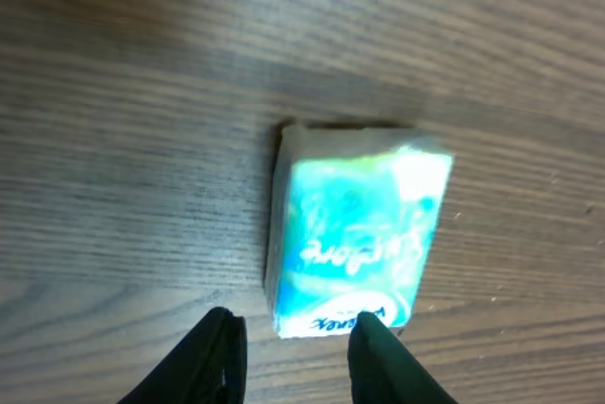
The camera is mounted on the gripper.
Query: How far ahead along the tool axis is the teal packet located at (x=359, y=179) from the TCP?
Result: 4.6 cm
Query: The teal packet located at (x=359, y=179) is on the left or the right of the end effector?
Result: right
